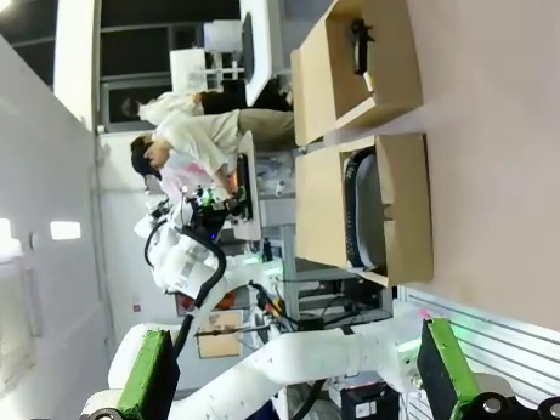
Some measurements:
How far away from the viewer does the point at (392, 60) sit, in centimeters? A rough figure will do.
68 cm
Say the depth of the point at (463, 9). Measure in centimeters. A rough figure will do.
54 cm
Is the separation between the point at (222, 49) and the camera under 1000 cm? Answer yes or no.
yes
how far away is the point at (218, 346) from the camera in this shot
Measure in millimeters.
2934 mm
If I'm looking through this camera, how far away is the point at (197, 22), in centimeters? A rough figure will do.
621 cm
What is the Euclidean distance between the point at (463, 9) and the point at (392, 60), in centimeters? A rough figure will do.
16 cm
